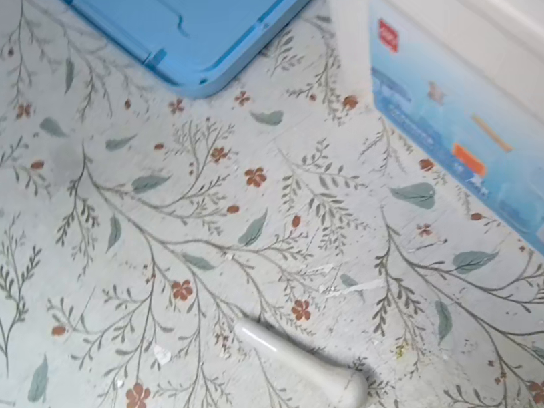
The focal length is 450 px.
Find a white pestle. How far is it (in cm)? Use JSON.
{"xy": [341, 381], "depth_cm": 27.3}
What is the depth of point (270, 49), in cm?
37.6
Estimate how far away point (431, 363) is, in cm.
29.4
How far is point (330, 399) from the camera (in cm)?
27.6
